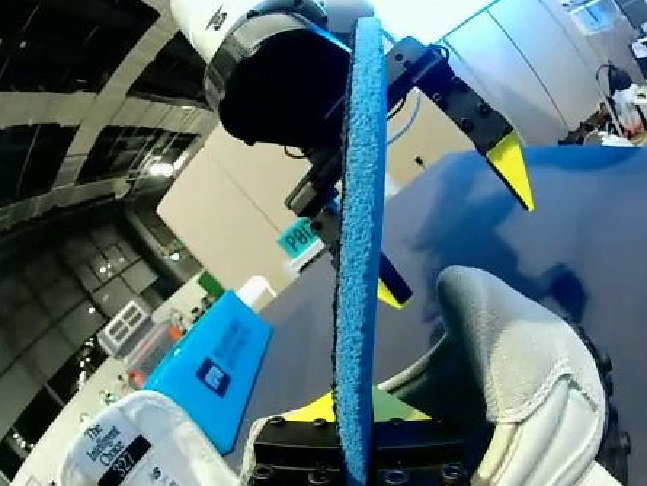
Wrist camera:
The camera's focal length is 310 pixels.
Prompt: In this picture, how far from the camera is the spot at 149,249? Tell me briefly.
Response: Its depth is about 6.74 m.

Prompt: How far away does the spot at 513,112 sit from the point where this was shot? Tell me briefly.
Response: Its depth is about 1.75 m.

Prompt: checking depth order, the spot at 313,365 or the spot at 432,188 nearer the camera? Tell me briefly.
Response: The spot at 313,365 is nearer the lens.

